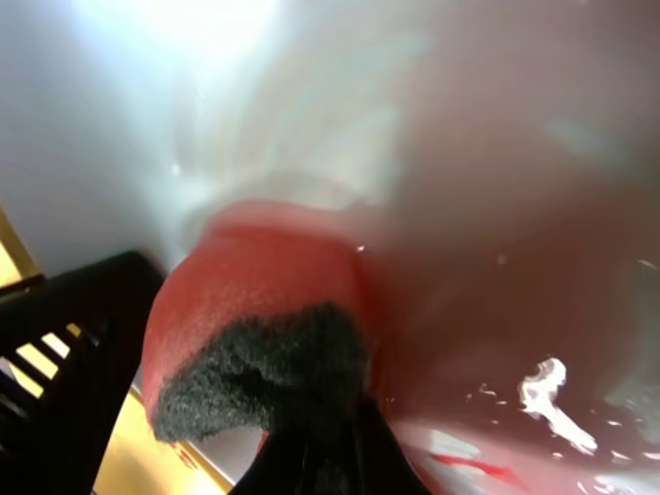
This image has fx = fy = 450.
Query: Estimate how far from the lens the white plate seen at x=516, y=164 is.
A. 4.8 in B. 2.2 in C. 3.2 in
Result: B.
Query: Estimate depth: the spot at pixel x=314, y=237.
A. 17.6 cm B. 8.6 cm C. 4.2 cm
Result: B.
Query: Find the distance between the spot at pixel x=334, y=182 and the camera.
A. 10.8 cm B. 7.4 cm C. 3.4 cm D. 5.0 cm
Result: B.
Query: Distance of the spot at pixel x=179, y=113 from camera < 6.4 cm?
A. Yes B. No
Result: B.
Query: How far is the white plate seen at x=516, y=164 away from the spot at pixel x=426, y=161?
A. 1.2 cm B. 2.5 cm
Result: A.
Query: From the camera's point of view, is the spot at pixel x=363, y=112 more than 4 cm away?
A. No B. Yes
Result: B.
